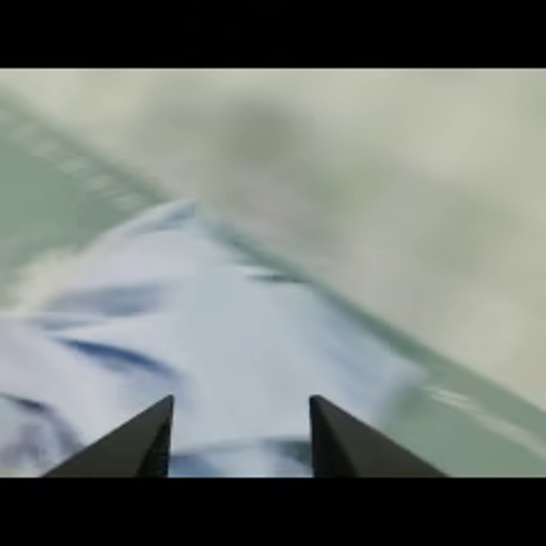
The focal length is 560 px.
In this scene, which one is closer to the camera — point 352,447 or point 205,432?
point 352,447

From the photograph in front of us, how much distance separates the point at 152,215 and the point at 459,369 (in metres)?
0.230

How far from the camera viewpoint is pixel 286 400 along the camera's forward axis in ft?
1.173

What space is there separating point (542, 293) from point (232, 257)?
0.182m

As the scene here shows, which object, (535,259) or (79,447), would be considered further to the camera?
(79,447)

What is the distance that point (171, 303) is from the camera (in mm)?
399

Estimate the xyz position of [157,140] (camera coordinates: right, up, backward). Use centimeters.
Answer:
(-5.6, 11.5, -39.2)

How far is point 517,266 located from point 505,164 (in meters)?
0.050

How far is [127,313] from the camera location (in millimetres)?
421

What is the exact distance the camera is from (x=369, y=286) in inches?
12.61

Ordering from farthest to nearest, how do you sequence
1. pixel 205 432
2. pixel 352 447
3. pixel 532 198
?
pixel 205 432 > pixel 532 198 > pixel 352 447

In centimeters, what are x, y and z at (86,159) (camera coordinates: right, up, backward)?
(-11.7, 11.1, -43.3)

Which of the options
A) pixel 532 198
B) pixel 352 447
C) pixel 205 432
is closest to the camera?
pixel 352 447

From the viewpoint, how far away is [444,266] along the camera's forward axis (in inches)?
11.66

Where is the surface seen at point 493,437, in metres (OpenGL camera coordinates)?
(0.136, -0.071, -0.297)

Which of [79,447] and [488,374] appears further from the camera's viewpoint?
[79,447]

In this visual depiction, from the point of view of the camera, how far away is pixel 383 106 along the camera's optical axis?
11.83 inches

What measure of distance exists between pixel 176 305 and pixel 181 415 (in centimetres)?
7.9

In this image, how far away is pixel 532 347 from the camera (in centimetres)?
28.0

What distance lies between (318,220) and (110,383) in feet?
0.674

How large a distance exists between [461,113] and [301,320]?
145mm

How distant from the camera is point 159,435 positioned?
16.7 cm

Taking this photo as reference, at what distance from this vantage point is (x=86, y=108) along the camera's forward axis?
1.393 feet
